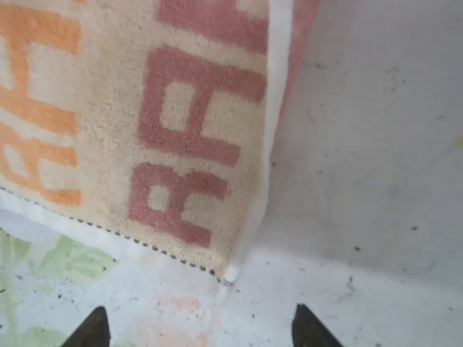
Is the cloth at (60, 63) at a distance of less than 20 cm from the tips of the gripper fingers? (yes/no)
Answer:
yes
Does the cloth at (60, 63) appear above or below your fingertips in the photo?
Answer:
above
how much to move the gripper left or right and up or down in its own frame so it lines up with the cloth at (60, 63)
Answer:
4.6 cm to the left, 7.7 cm up
